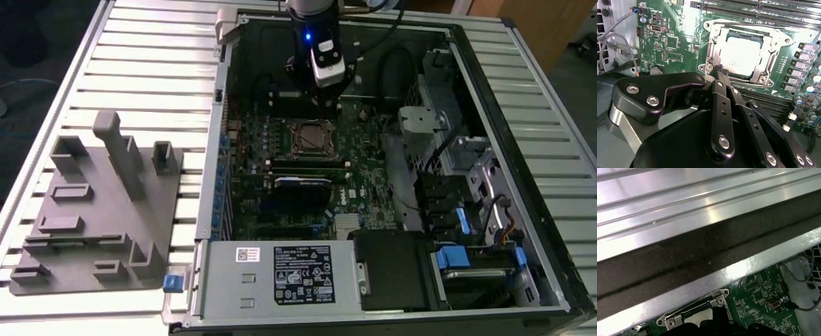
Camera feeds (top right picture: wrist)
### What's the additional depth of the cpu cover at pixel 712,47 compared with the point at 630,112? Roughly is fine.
Approximately 0.10 metres.

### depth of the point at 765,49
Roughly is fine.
Approximately 0.16 metres.

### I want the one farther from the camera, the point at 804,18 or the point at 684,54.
The point at 684,54.

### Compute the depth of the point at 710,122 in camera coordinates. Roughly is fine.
Approximately 0.07 metres.

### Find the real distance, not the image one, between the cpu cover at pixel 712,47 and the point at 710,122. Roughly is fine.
Approximately 0.12 metres.

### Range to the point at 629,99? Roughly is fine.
Approximately 0.07 metres.

